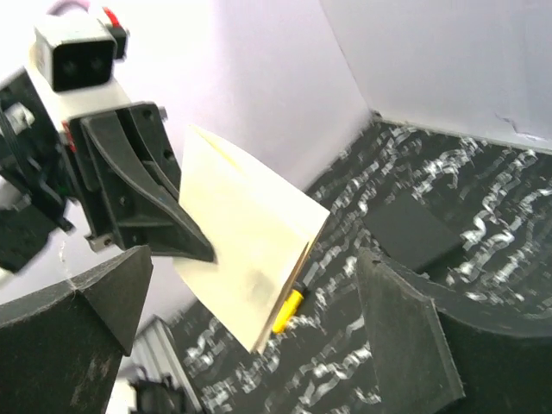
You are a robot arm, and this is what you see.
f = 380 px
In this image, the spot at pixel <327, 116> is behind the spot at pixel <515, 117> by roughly 10.6 inches.
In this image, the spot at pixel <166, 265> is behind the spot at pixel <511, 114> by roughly 6.9 inches.
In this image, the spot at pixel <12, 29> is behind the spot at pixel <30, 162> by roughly 10.4 inches.
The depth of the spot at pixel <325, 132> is 36.9 inches.
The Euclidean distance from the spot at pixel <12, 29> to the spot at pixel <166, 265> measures 20.1 inches.
